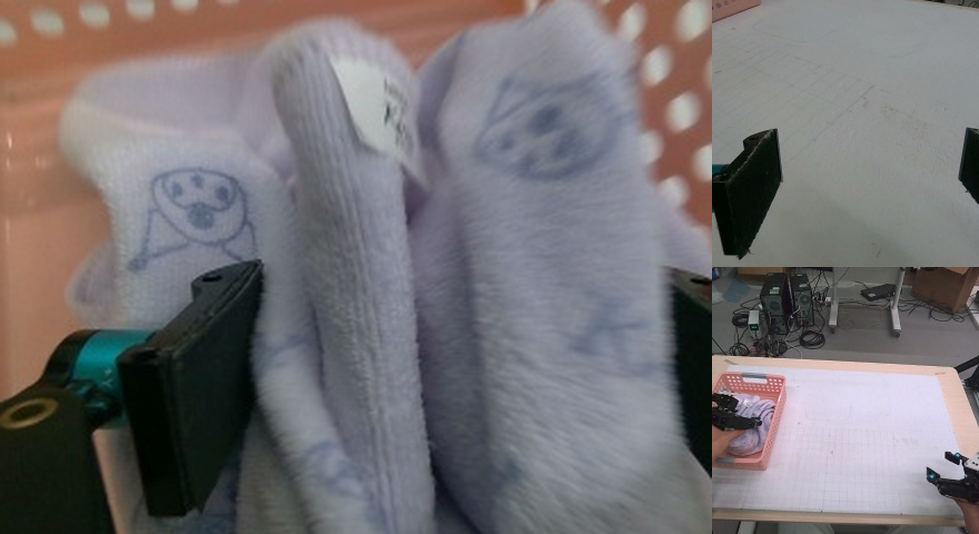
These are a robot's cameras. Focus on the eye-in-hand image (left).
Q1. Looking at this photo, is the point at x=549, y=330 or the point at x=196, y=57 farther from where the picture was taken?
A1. The point at x=196, y=57.

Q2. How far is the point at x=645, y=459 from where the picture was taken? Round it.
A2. 0.07 m.

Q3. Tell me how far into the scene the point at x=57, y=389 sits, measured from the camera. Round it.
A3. 0.07 m.

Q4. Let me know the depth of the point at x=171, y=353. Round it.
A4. 0.07 m.

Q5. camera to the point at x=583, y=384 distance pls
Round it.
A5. 0.07 m.

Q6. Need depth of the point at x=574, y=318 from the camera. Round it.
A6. 0.08 m.

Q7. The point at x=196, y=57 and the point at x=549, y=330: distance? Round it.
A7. 0.17 m.

